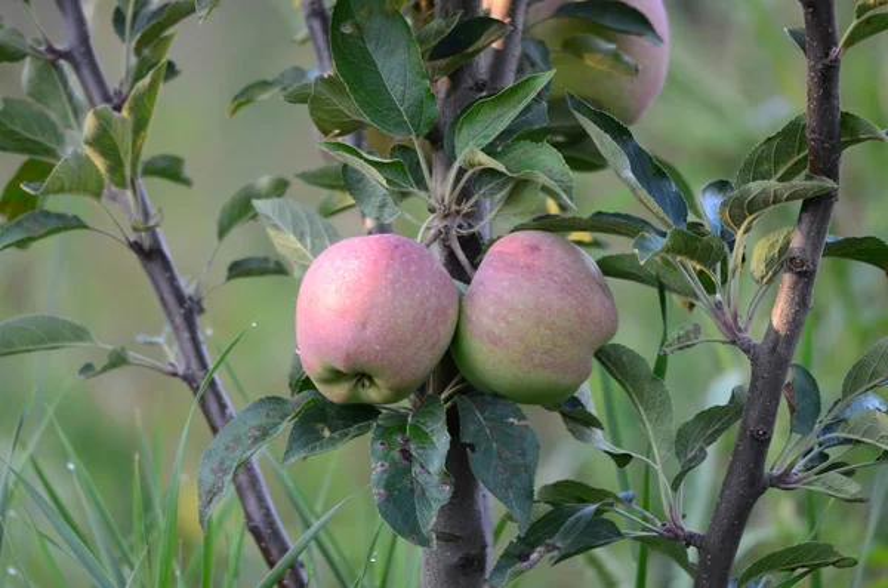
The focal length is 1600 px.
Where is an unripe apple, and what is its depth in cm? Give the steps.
Position in the image: (533, 319)
Endpoints: (500, 394), (566, 239)
Apparent size = √((566 − 500)² + (394 − 239)²) = 168 px
Physical size ≈ 7.2 cm
Distance = focal length × physical size / apparent size = 1600 × 7.2 / 168 = 68.6 cm
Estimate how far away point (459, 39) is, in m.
0.738
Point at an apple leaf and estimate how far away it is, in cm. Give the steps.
Position in the image: (412, 470)
Endpoints: (410, 541), (426, 399)
Apparent size = √((426 − 410)² + (541 − 399)²) = 143 px
Physical size ≈ 6.0 cm
Distance = focal length × physical size / apparent size = 1600 × 6.0 / 143 = 67.1 cm
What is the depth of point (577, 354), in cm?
68.9
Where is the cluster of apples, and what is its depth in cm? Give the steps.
Position in the image: (426, 317)
Endpoints: (296, 323), (616, 314)
Apparent size = √((616 − 296)² + (323 − 314)²) = 320 px
Physical size ≈ 13.7 cm
Distance = focal length × physical size / apparent size = 1600 × 13.7 / 320 = 68.5 cm
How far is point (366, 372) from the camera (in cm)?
67.8
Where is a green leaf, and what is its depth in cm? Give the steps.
Position in the image: (795, 148)
Endpoints: (737, 172), (872, 123)
Apparent size = √((872 − 737)² + (172 − 123)²) = 144 px
Physical size ≈ 6.3 cm
Distance = focal length × physical size / apparent size = 1600 × 6.3 / 144 = 70.0 cm
